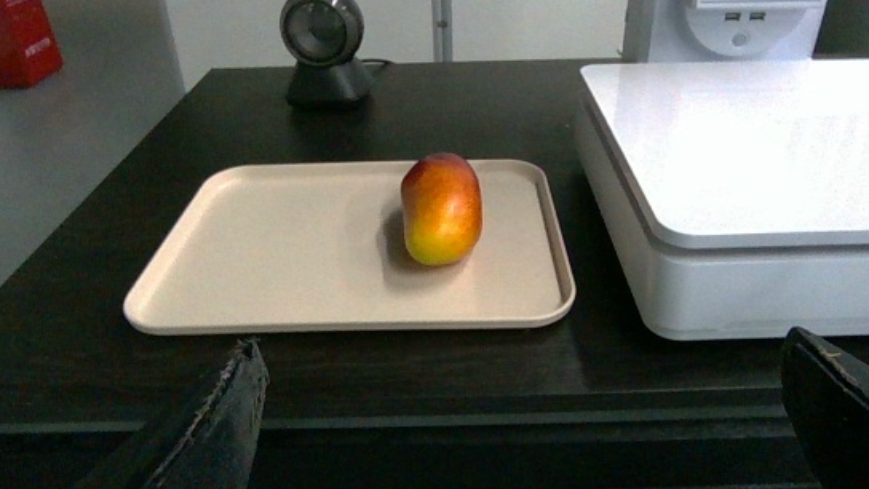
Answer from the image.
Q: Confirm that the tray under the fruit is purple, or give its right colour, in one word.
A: Beige
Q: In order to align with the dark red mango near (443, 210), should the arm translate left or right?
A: left
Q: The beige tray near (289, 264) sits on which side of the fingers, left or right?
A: left
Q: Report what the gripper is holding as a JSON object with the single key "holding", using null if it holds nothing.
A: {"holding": null}
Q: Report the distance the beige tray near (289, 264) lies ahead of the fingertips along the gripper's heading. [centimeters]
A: 31.6
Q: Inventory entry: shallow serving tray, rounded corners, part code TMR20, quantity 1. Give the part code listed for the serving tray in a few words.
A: Part code TMR20
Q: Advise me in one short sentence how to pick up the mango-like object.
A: Grip it gently around its sides so that it isn't bruised or knocked over.
